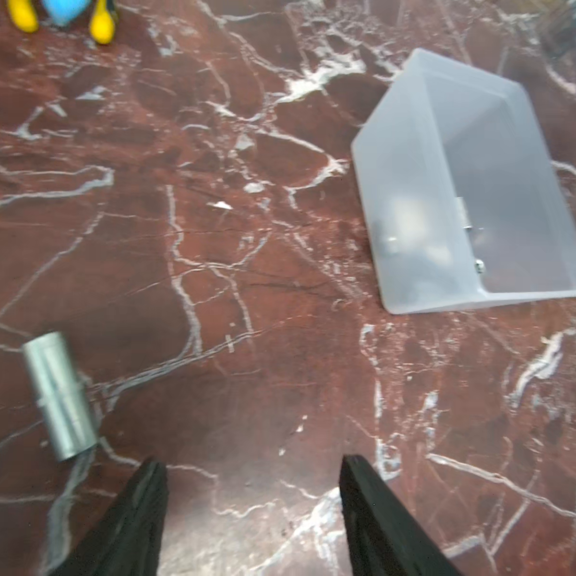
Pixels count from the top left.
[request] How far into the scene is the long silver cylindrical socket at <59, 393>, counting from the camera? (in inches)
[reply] The long silver cylindrical socket at <59, 393> sits about 5.2 in away.
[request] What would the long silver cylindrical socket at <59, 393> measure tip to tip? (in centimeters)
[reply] It's 4.8 cm long.
